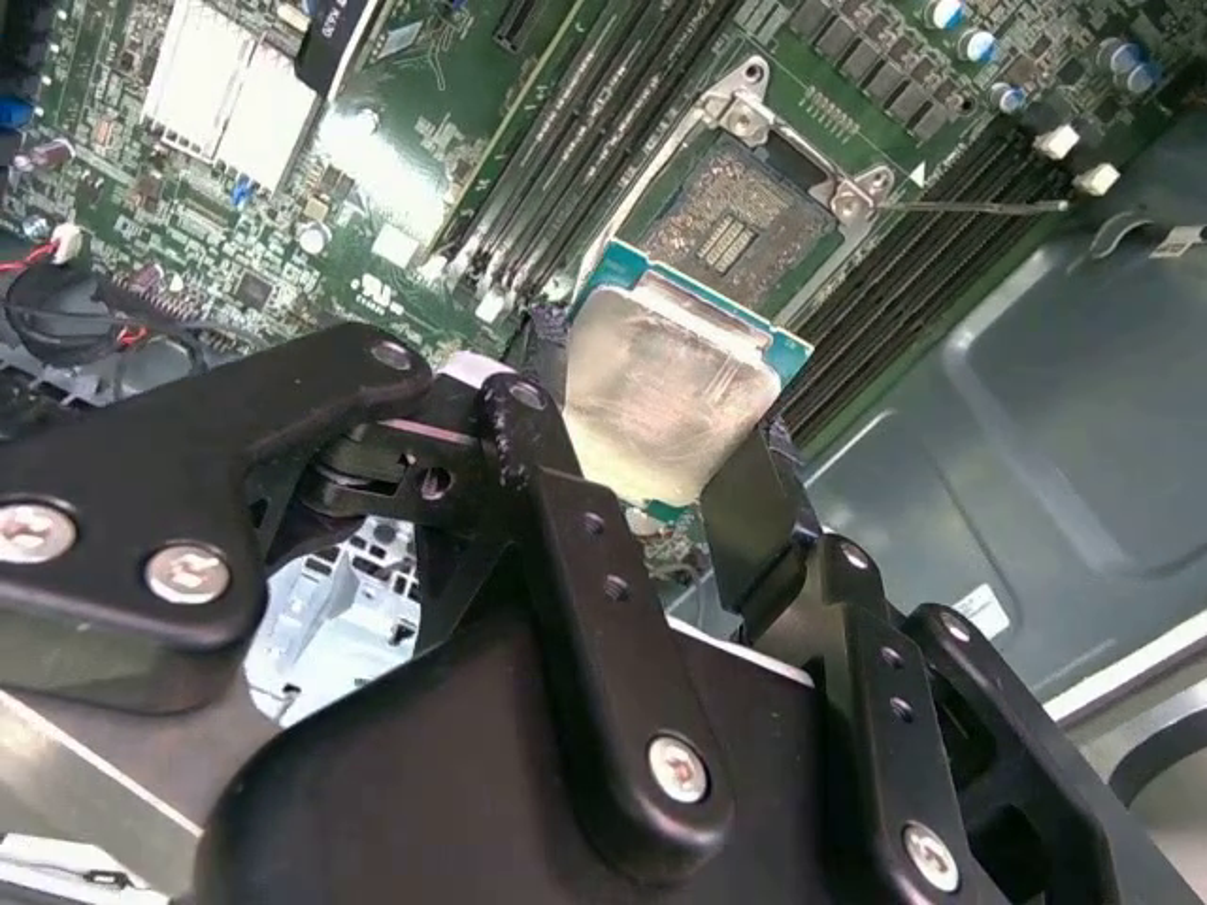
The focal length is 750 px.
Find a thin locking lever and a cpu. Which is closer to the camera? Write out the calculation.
Thin locking lever: at (985, 208), depth ≈ 25.0 cm
Cpu: at (661, 400), depth ≈ 14.7 cm
Compare the depths: 14.7 < 25.0
Answer: cpu
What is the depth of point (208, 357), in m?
0.30
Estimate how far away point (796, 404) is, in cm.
29.7
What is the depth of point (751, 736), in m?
0.08
